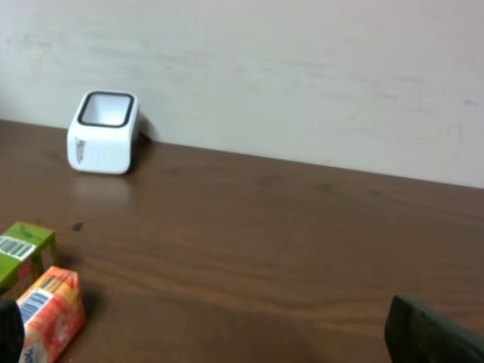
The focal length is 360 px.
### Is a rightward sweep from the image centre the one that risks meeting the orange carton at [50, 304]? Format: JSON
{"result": "no"}

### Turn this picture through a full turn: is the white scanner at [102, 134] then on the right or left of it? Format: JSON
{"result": "left"}

